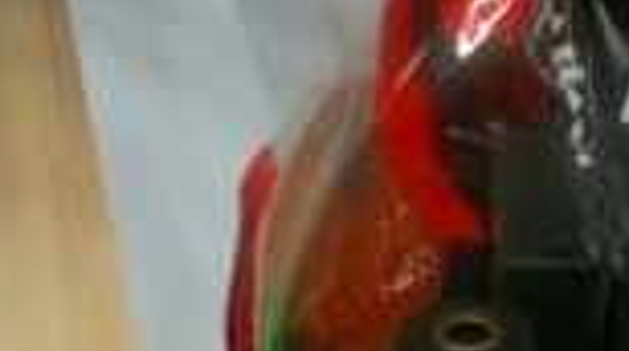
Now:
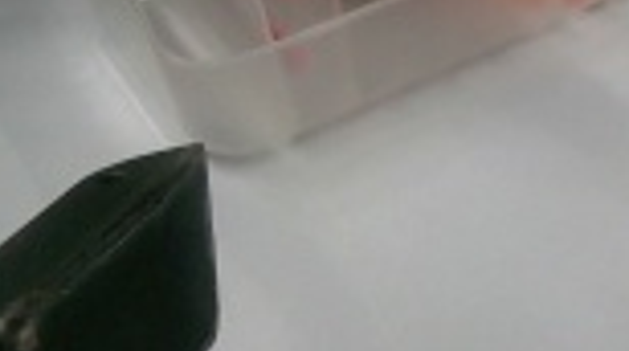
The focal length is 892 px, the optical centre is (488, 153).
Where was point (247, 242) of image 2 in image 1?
hidden
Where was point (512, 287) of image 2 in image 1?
out of view
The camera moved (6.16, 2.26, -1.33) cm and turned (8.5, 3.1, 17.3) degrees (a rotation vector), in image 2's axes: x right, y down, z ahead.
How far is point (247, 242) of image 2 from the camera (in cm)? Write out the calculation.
Match in image 1: hidden, so can't triangulate
Estimated depth ≈ 29.8 cm
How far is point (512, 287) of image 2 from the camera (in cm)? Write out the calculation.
Match in image 1: out of view, so can't triangulate
Estimated depth ≈ 28.3 cm
